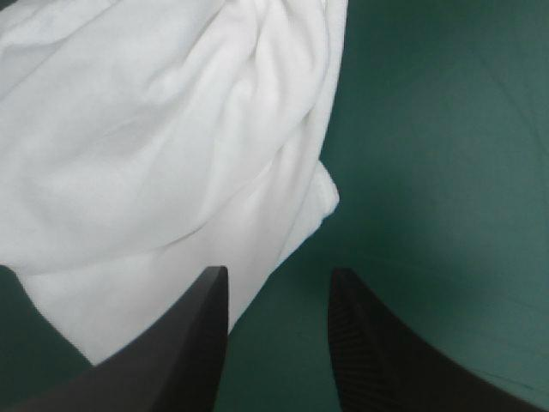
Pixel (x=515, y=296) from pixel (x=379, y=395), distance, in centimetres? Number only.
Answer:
11.4
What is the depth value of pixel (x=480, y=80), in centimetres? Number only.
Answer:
16.1
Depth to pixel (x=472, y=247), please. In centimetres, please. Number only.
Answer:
16.2
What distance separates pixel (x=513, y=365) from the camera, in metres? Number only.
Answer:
0.159
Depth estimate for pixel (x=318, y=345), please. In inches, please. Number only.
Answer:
6.9
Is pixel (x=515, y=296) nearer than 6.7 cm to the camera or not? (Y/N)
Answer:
N.
